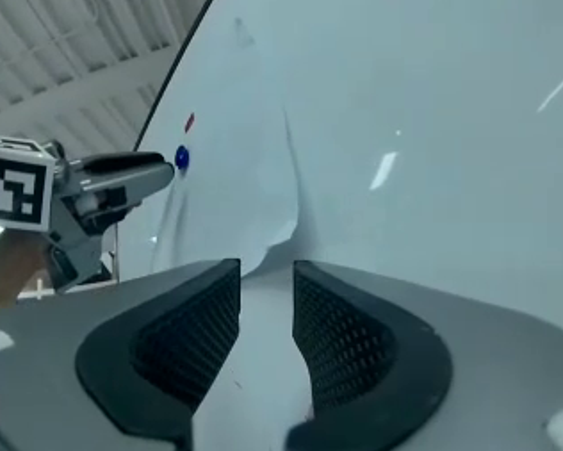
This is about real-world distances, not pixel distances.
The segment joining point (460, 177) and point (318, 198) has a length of 71 mm.
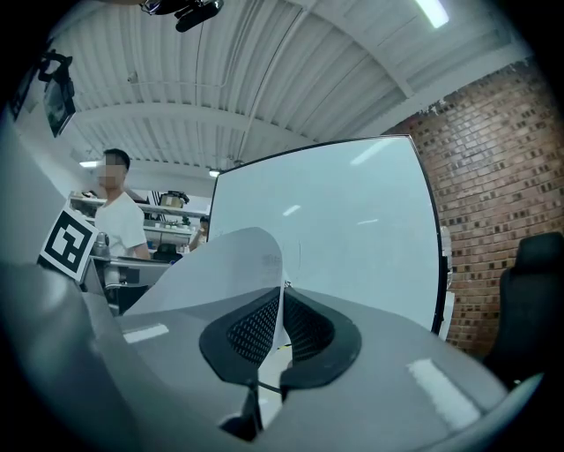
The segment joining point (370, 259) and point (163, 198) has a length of 3448 mm.
